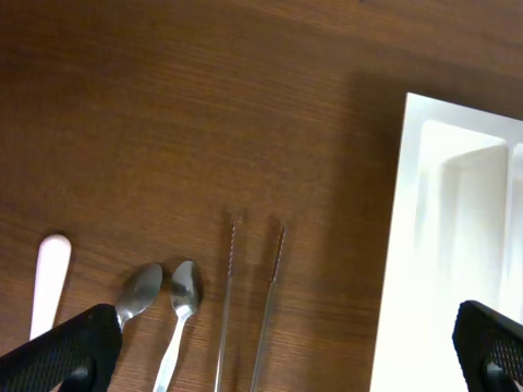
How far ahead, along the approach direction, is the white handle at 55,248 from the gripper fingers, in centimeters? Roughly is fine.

About 15 centimeters along the axis.

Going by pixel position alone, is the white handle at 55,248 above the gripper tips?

Yes.

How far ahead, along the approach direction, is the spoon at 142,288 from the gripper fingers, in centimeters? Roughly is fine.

About 14 centimeters along the axis.

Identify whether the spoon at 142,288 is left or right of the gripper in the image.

For the spoon at 142,288, it's left.

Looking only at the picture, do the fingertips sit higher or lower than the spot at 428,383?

In the picture, the fingertips appear higher than the spot at 428,383.

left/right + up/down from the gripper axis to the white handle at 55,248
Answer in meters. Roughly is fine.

It's 0.18 meters left and 0.08 meters down in the gripper's frame.

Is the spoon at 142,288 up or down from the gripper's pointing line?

To aim directly at the spoon at 142,288, the end effector must shift, in its own frame, down.

